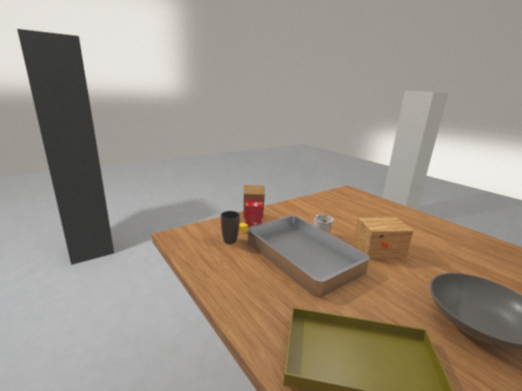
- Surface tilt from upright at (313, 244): 90 deg
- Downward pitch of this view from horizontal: 21 deg
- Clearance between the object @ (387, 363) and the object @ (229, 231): 28.4 centimetres
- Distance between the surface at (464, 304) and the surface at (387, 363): 26.2 centimetres
